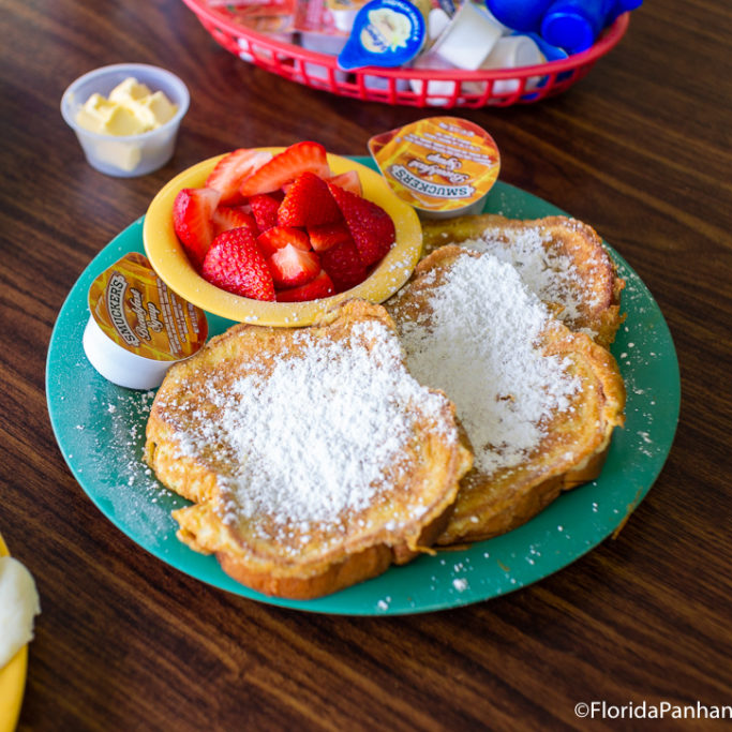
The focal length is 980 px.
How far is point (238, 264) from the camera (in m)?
0.42
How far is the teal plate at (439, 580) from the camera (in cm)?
37.6
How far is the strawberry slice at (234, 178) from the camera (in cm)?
45.4
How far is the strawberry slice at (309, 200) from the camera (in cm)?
42.5
